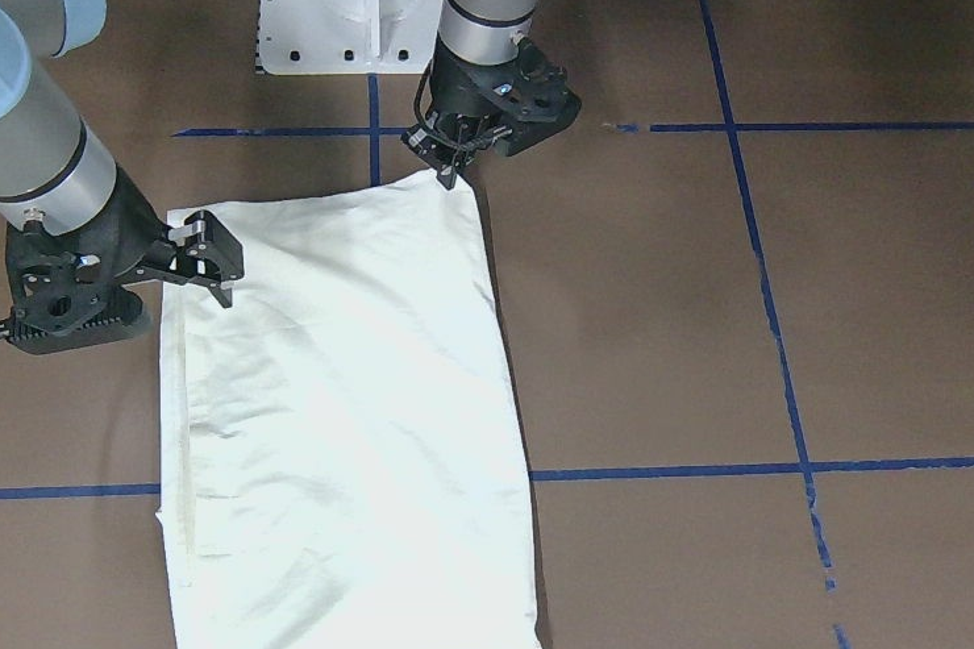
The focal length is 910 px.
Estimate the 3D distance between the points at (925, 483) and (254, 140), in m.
0.758
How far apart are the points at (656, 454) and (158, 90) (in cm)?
66.5
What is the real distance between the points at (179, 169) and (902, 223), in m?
0.775
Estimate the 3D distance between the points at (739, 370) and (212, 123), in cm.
61.4
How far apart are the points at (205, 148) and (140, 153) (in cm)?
7.0
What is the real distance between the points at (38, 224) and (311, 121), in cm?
50.2
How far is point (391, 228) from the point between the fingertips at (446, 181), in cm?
7.6
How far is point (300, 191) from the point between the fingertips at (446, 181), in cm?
15.8
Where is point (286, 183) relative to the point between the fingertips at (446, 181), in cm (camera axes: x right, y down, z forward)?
-17.1, -0.5, 3.8
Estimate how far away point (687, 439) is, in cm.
86.5
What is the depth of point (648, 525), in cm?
82.9
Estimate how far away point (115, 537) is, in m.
0.802
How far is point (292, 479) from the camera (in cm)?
82.5
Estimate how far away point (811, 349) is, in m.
0.917
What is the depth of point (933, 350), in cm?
91.9
